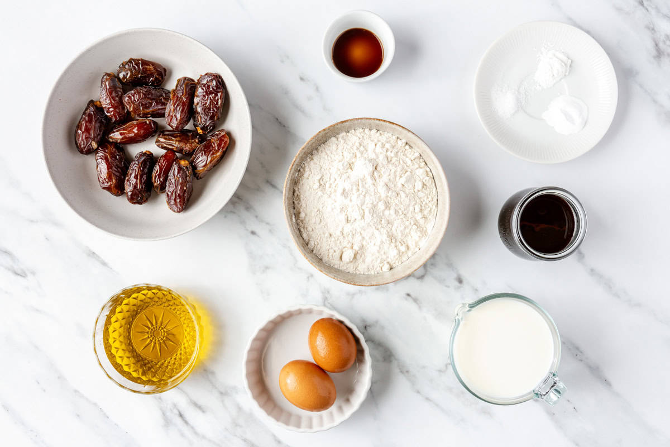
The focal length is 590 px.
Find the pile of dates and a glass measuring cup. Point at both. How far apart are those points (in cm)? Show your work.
Pile of dates: at (138, 127), depth ~ 53.5 cm
Glass measuring cup: at (506, 360), depth ~ 52.0 cm
Difference in the image plane ~ 38.6 cm
Depth difference = 53.5 - 52.0 = 1.5 cm
Total distance = sqrt(difference in the image plane**2 + depth difference**2) = sqrt(38.6**2 + 1.5**2) = 38.6 cm
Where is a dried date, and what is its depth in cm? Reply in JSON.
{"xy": [208, 101], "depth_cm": 52.2}
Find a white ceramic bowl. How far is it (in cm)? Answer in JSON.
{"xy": [84, 167], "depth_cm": 54.7}
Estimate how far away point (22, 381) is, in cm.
57.7
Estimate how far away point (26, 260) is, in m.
0.576
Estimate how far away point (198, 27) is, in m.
0.566
